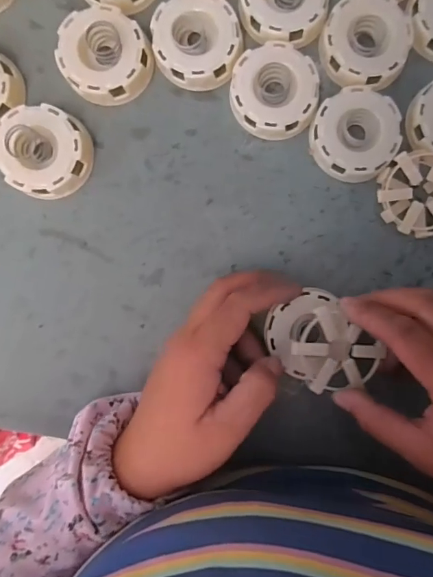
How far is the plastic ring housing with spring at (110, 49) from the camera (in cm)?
31.0
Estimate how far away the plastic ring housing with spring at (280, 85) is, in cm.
31.4
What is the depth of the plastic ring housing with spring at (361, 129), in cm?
31.7
